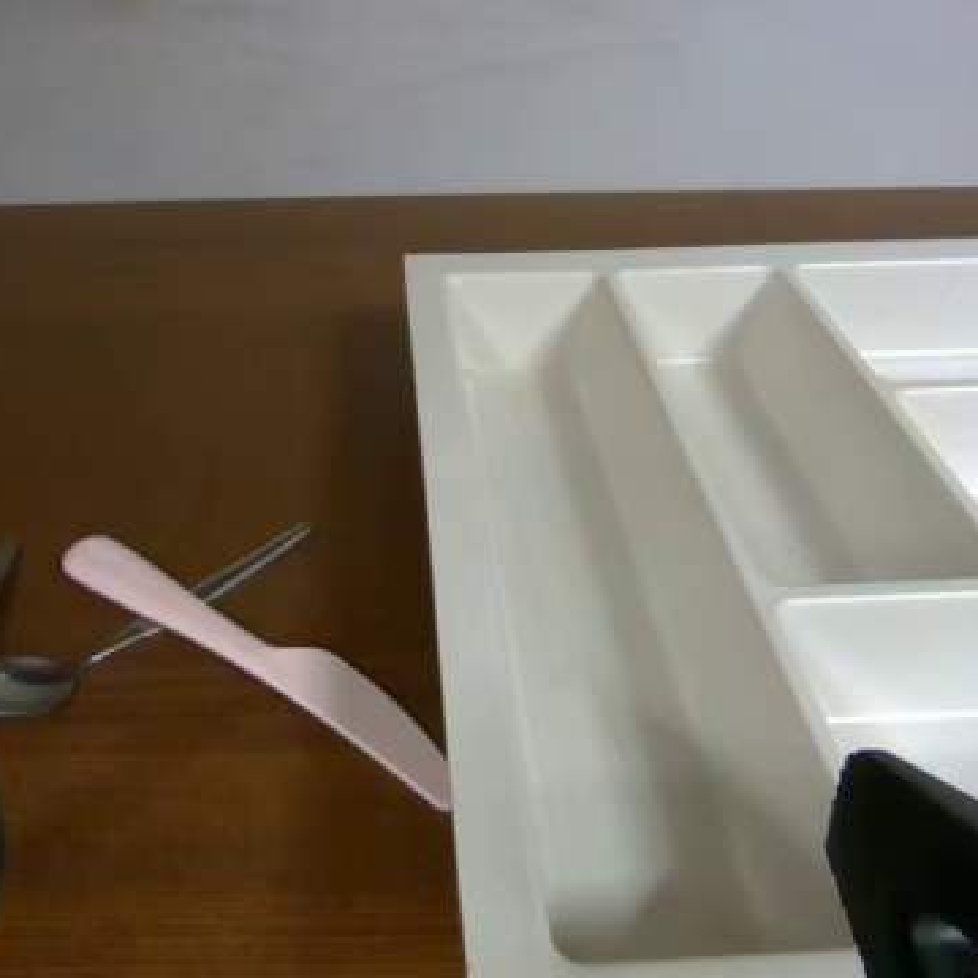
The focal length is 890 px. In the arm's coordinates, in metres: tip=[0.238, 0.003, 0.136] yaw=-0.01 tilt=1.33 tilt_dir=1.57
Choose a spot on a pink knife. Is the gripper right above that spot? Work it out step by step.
Pink knife: pixel (262, 656)
Where the gripper would land: below the picture
Error right in the picture ≈ -0.053 m
Error up in the picture ≈ 0.139 m
Picture right, in the arm's axes = (cos(yaw), sin(yaw)) = (cos(-0.01), sin(-0.01)) = (1.000, -0.010)
Picture up, in the arm's axes = (-sin(yaw), cos(yaw)) = (0.010, 1.000)
Move = error right · picture right + error up · picture up = -0.053 · (1.000, -0.010) + 0.139 · (0.010, 1.000) = (-0.052, 0.140) m
Target = tip + move = (0.238, 0.003) + (-0.052, 0.140) = (0.186, 0.143) m
Length of the move = √((-0.052)² + 0.140²) = 0.149 m
Lined up (within 0.02 m)? 0.149 ≥ 0.02, so no
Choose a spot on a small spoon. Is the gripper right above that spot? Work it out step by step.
Small spoon: pixel (14, 688)
Where the gripper would land: below the picture
Error right in the picture ≈ -0.129 m
Error up in the picture ≈ 0.121 m
Picture right, in the arm's axes = (cos(yaw), sin(yaw)) = (cos(-0.01), sin(-0.01)) = (1.000, -0.010)
Picture up, in the arm's axes = (-sin(yaw), cos(yaw)) = (0.010, 1.000)
Move = error right · picture right + error up · picture up = -0.129 · (1.000, -0.010) + 0.121 · (0.010, 1.000) = (-0.128, 0.122) m
Target = tip + move = (0.238, 0.003) + (-0.128, 0.122) = (0.110, 0.125) m
Length of the move = √((-0.128)² + 0.122²) = 0.177 m
Lined up (within 0.02 m)? 0.177 ≥ 0.02, so no
